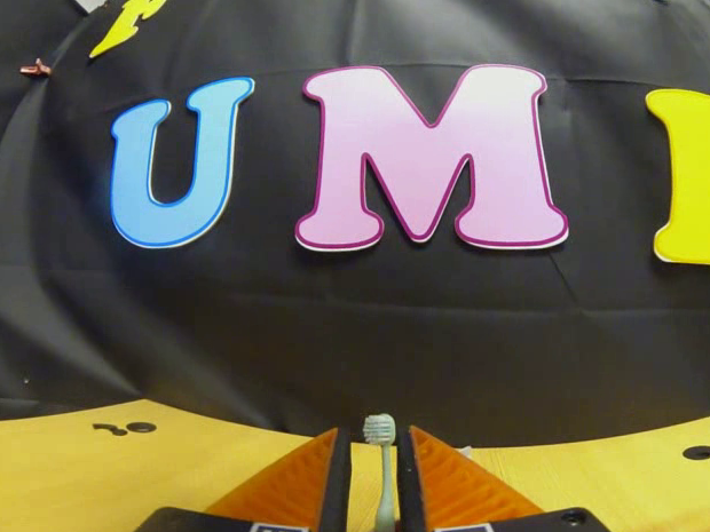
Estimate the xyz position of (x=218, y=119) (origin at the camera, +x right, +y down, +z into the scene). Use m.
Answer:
(-0.229, -0.273, 0.532)

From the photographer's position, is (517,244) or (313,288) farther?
(313,288)

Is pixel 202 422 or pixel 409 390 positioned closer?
pixel 409 390

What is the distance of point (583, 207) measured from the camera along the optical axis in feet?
1.40

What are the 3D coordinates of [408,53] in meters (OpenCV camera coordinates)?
(0.077, -0.376, 0.477)

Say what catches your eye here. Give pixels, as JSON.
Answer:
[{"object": "toothbrush", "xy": [384, 495]}]

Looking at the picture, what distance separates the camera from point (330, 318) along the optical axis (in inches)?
20.32

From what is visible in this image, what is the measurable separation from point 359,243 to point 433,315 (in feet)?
0.49

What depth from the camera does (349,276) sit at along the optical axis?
50.1 cm

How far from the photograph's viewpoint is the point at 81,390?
61.4 centimetres

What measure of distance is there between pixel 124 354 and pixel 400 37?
0.84 metres

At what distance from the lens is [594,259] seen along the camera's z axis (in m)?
0.42

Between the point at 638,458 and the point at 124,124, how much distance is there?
3.555 ft

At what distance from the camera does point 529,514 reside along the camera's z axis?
6.4 cm

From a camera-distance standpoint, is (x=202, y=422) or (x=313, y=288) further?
(x=202, y=422)

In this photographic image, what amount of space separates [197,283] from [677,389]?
0.82m

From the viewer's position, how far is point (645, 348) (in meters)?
0.41

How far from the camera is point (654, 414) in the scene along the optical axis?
400 mm
